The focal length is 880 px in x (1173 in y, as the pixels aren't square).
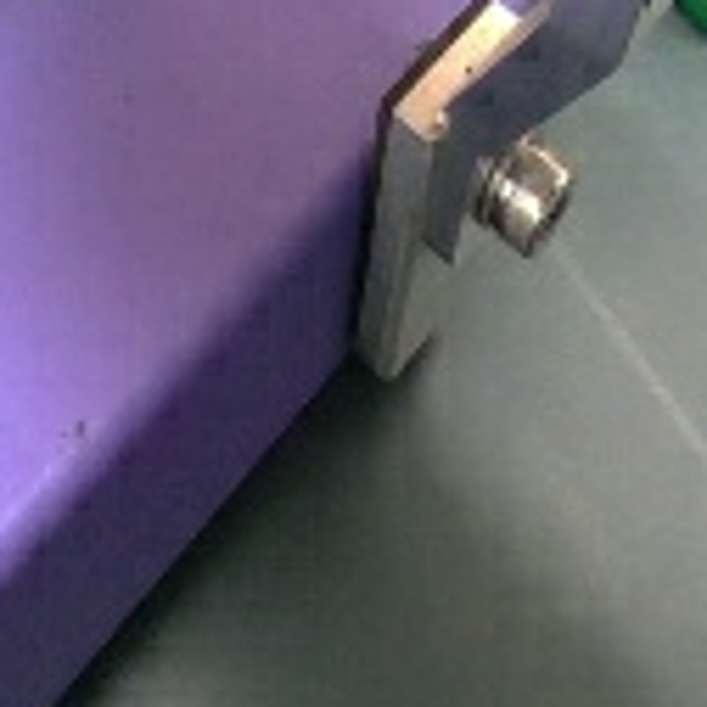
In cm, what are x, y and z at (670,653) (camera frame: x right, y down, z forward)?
(4.3, 3.1, 13.1)

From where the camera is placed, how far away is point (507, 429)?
0.14 m

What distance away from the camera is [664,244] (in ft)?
0.54

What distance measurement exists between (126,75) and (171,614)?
0.06m

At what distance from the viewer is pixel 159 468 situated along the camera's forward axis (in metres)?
0.11

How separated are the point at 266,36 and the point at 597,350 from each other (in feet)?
0.22

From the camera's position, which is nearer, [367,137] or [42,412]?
[42,412]

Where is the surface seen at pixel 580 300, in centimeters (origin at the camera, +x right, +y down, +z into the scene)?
(3.8, -0.7, 15.7)

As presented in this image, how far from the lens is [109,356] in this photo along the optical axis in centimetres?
10.7

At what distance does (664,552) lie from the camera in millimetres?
138

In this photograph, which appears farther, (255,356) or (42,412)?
(255,356)

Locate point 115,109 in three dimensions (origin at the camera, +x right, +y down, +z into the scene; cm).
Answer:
(-3.5, -2.7, 12.4)

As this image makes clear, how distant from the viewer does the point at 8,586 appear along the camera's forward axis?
0.10 metres

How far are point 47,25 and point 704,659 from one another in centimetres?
11.8

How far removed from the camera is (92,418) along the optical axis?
10.3cm

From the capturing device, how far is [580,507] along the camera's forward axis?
5.49 inches

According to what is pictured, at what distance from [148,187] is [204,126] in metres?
0.01

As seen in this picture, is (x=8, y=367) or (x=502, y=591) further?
(x=502, y=591)

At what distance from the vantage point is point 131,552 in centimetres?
11.8

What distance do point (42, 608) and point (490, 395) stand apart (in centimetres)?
7.6

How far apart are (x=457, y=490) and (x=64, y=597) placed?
6.1 cm
